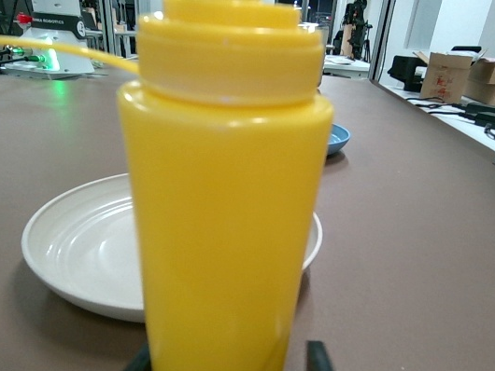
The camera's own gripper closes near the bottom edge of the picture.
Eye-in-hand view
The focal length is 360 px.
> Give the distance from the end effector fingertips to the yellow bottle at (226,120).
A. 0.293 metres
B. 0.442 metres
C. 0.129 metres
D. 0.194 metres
C. 0.129 metres
